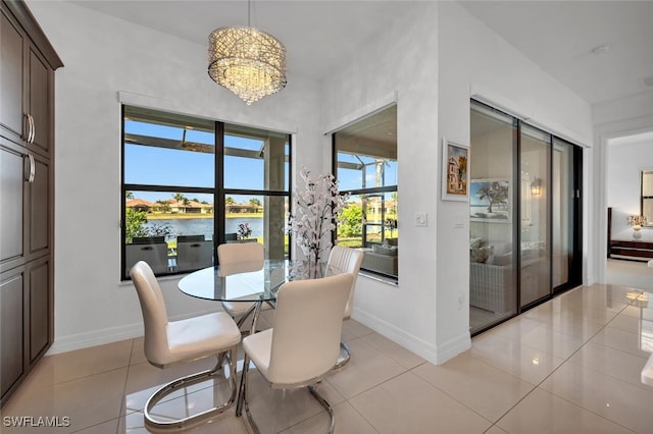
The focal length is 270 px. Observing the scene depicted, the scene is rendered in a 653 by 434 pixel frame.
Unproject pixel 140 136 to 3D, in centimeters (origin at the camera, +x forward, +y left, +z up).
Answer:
(293, 202, 88)

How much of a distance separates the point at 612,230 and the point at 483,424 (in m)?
9.13

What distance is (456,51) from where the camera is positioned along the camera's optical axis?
243 centimetres

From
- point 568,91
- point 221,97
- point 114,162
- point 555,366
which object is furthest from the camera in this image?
point 568,91

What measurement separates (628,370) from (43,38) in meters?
5.35

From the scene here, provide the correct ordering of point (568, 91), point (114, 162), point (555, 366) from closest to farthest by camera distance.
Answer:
1. point (555, 366)
2. point (114, 162)
3. point (568, 91)

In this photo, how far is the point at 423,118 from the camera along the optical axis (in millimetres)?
2432

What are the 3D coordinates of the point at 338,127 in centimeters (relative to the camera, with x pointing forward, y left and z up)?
(362, -16, 120)

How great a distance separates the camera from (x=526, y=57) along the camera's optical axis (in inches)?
126

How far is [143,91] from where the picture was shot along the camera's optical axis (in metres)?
2.81

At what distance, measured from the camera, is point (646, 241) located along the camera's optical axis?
6.80 metres

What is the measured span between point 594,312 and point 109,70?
6.21 metres

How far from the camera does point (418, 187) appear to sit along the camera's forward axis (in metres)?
2.52

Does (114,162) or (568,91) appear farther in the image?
(568,91)

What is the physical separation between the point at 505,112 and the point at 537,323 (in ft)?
8.05

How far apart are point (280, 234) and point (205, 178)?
125cm

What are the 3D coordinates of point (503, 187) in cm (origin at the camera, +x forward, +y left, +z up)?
(313, -205, 34)

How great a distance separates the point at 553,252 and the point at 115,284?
5666 millimetres

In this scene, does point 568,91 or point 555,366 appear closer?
point 555,366

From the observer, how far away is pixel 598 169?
4625mm

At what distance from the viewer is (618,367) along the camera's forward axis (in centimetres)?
223

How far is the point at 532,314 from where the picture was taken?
3.39m

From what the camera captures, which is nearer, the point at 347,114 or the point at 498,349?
the point at 498,349
